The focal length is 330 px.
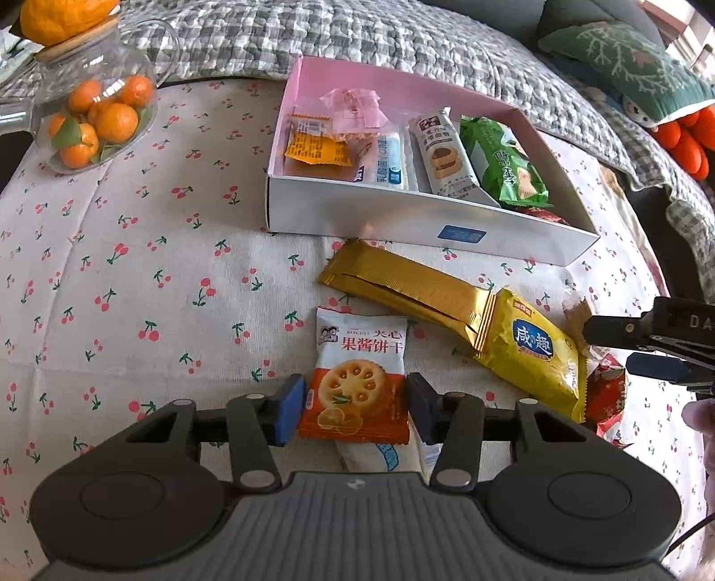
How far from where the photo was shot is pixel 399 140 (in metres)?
0.24

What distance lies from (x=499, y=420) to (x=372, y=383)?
0.06m

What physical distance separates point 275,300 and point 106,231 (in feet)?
0.46

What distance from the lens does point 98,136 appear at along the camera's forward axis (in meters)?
0.20

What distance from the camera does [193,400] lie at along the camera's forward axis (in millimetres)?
148

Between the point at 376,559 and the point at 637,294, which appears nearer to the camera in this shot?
the point at 376,559

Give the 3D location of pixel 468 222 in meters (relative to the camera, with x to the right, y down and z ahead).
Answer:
(0.071, -0.051, 0.195)

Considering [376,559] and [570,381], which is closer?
[376,559]

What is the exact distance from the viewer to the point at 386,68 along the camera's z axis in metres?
0.26

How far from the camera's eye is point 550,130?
33.5 cm

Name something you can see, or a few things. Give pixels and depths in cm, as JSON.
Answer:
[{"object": "pink-lined white box", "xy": [429, 219], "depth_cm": 19.3}, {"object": "gold bar", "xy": [402, 286], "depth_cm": 17.8}, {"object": "white-and-blue pack", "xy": [376, 456], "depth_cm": 13.3}, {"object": "orange-and-white biscuit pack", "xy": [358, 380], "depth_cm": 14.0}, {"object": "yellow pack", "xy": [530, 353], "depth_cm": 16.4}]

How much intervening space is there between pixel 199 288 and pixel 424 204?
0.454ft

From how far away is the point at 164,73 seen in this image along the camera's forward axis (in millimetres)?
243

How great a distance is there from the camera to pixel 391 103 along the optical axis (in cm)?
29.8

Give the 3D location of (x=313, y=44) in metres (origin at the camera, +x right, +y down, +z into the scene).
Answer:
(-0.042, -0.268, 0.265)

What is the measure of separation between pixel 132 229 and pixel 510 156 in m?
0.29

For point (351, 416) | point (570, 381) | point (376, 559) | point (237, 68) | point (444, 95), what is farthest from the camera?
point (444, 95)

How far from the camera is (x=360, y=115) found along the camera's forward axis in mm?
207
